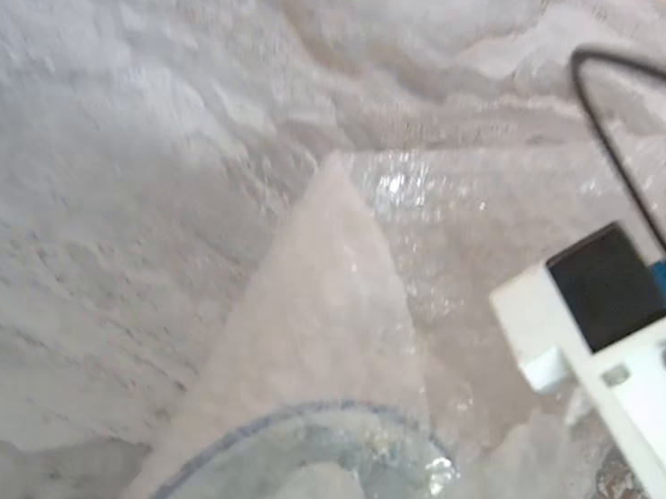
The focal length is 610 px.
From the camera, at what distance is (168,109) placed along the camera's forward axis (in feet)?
0.813

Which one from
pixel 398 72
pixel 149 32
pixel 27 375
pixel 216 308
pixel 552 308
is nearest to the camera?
pixel 552 308

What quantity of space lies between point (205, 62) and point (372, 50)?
0.084 meters

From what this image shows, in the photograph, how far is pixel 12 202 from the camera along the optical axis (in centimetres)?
21.5

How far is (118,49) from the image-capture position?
248 millimetres

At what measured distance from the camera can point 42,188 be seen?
0.220 m

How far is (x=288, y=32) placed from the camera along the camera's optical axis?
0.282 m

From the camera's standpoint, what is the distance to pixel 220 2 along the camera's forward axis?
0.898 ft

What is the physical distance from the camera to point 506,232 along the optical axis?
0.960ft

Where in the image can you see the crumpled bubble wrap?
[332,293]

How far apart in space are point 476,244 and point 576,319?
126 mm

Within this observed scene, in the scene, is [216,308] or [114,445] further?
[216,308]

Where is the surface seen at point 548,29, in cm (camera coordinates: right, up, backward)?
(13.3, 12.6, -36.1)

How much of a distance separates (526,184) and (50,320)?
0.223m

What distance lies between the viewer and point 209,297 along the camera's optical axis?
229mm

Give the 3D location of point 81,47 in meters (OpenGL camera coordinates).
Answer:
(-0.095, 0.073, -0.243)

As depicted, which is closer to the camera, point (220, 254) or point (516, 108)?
point (220, 254)

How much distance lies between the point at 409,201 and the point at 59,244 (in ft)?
0.467
